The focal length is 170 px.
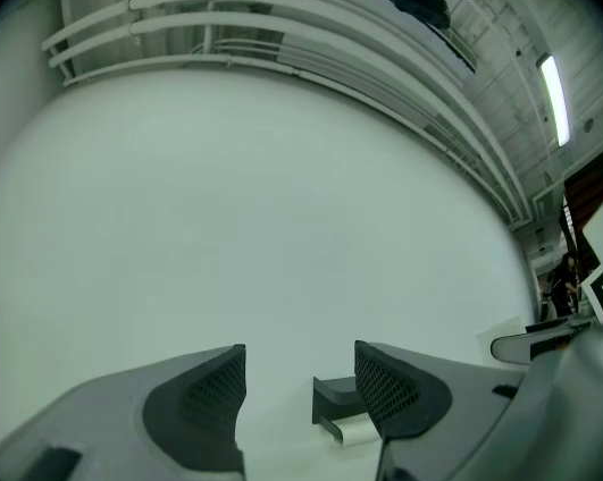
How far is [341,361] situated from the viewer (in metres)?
0.295

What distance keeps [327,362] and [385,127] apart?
4.480 feet

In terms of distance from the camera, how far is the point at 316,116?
757 millimetres

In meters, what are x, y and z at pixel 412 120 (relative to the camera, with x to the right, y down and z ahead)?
(0.887, -0.978, 1.115)

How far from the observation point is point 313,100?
0.845m

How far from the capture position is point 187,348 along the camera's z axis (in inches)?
8.97

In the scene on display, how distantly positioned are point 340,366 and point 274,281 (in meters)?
0.224

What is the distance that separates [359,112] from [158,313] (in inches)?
54.11

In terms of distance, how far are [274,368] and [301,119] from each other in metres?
0.893

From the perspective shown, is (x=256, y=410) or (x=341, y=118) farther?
(x=341, y=118)

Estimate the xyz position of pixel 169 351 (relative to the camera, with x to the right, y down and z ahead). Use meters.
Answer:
(-0.230, 0.188, 0.214)

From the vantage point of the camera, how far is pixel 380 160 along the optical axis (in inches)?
30.25

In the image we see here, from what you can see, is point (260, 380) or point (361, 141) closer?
point (260, 380)

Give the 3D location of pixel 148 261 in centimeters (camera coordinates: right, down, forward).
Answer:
(-31.3, 3.6, 27.6)

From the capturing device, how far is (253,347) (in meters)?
0.263

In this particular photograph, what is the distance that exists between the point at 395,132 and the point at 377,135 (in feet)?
1.040

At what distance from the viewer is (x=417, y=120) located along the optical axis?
1.104 meters

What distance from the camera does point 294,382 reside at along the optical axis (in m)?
0.258

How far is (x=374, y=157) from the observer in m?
0.757

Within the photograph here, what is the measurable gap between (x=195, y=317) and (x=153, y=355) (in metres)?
0.107
